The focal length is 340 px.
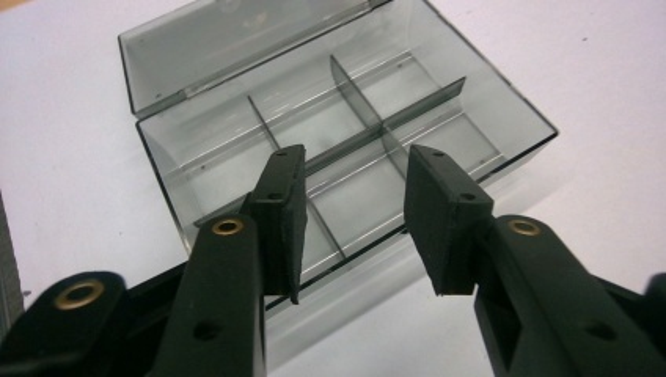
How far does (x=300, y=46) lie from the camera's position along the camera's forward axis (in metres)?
0.198

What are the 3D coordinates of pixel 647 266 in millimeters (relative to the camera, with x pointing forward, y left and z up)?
(180, -168, -42)

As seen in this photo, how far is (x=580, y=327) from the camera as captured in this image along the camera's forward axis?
5.1 centimetres

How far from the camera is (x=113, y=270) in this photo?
7.71 inches

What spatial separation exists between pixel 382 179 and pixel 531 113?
3.36 inches

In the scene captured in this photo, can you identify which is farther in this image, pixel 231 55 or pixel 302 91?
pixel 231 55

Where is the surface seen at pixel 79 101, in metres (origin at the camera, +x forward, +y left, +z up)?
(0.247, 0.185, 0.063)

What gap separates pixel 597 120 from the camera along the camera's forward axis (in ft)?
0.706

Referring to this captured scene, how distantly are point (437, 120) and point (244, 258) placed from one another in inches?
7.10

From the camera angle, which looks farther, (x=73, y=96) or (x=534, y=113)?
(x=73, y=96)

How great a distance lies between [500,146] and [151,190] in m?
0.218

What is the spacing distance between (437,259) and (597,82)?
22.3 cm

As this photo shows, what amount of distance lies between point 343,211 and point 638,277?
160mm

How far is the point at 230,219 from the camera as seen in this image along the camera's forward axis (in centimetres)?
8.1

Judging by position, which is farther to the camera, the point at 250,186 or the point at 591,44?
the point at 591,44

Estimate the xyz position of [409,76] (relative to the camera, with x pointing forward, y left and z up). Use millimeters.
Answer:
(234, -54, 77)

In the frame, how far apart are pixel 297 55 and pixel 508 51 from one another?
0.497ft

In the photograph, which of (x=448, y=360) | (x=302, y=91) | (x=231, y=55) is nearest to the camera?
(x=448, y=360)

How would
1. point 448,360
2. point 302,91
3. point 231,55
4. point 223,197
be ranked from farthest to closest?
point 231,55 > point 302,91 > point 223,197 > point 448,360

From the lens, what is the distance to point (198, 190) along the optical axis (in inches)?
8.32

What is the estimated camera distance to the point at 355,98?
0.695 ft

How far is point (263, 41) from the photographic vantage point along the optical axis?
10.10 inches

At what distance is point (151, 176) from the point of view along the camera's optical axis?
219mm
